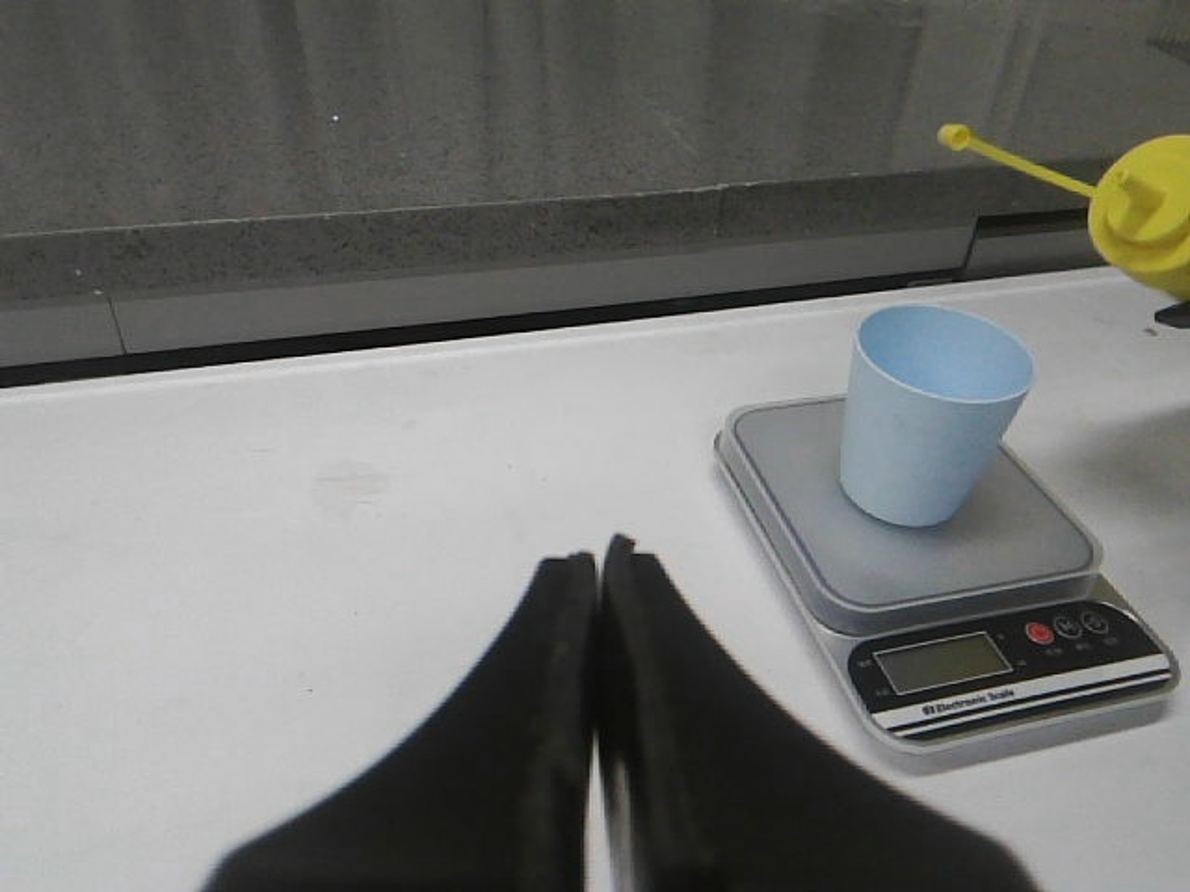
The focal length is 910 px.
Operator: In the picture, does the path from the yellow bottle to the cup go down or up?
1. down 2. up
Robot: 1. down
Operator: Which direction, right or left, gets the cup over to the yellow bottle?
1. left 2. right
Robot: 2. right
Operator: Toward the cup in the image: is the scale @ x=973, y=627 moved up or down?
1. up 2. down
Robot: 1. up
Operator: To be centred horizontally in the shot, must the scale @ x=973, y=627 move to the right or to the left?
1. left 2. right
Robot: 1. left
